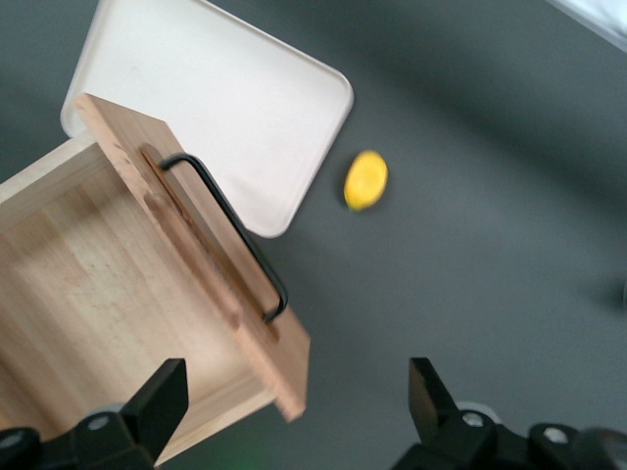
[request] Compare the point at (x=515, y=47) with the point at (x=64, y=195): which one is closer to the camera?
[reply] The point at (x=64, y=195)
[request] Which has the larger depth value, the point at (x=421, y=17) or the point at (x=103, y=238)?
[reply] The point at (x=421, y=17)
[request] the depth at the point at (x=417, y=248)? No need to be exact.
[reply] 60cm
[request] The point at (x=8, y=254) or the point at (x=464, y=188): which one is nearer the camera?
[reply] The point at (x=8, y=254)
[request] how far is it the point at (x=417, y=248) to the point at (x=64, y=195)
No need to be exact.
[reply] 47cm
